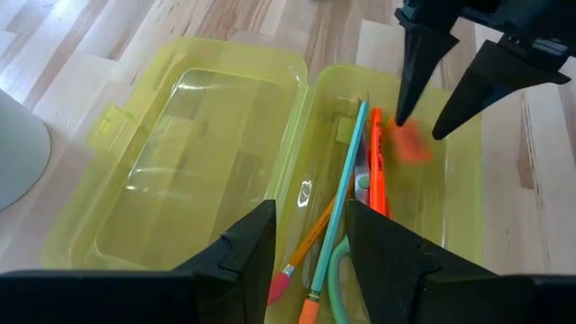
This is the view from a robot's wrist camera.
**From this vantage point, how far off is the orange pen at x=379, y=199?
Options: 683 mm | 386 mm | 123 mm | 218 mm**
218 mm

**Sideways adjustment for the orange pen at x=379, y=199?
Options: right by 56 mm | left by 56 mm**
right by 56 mm

